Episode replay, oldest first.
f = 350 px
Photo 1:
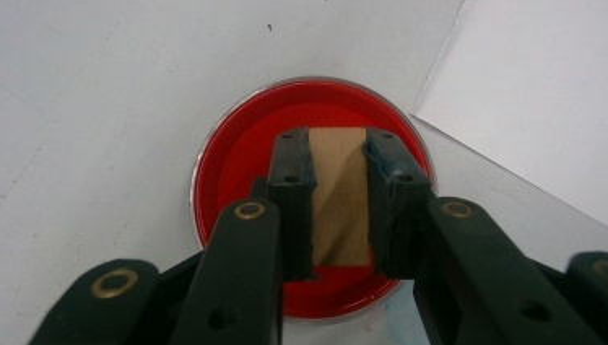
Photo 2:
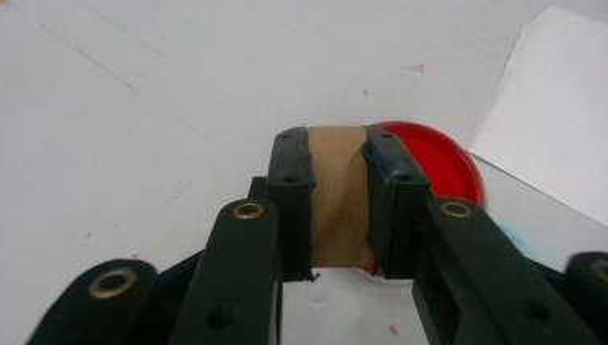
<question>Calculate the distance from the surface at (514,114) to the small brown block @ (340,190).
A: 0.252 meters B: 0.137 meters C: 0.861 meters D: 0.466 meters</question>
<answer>B</answer>
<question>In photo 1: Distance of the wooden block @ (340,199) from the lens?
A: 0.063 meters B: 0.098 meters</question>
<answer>B</answer>
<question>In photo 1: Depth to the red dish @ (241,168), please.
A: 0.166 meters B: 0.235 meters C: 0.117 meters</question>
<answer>C</answer>
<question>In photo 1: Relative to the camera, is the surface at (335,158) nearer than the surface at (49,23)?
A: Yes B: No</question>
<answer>A</answer>
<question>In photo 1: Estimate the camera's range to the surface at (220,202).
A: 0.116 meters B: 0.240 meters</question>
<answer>A</answer>
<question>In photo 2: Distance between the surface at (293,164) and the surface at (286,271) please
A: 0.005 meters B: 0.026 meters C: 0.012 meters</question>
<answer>B</answer>
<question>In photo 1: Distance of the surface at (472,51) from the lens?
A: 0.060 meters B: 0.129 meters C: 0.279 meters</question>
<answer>B</answer>
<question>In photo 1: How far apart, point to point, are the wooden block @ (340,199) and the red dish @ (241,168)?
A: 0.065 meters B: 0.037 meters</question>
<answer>B</answer>
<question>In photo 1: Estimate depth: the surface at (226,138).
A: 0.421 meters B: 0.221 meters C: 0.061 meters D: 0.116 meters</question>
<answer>D</answer>
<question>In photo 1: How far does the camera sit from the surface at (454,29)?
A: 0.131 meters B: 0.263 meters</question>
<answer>A</answer>
